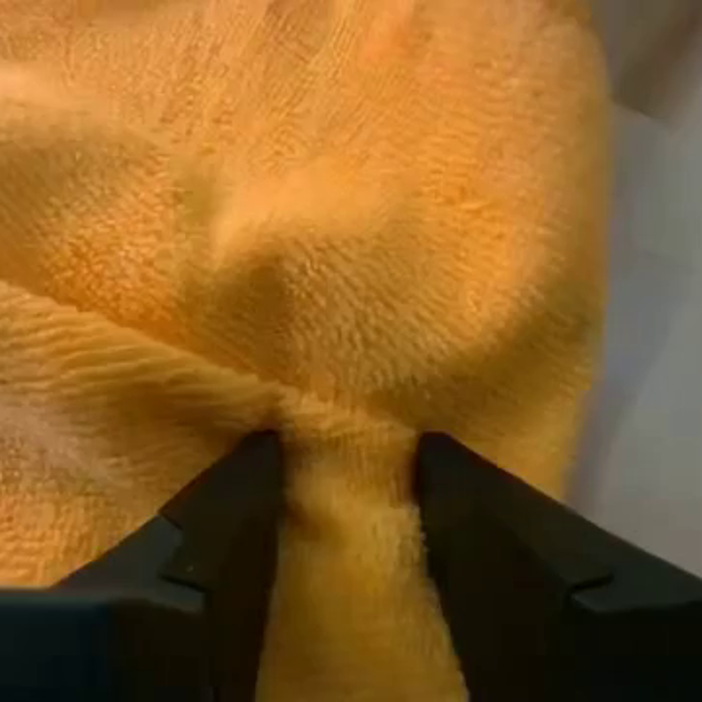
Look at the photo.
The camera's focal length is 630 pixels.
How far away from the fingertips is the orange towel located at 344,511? approximately 0.012 metres
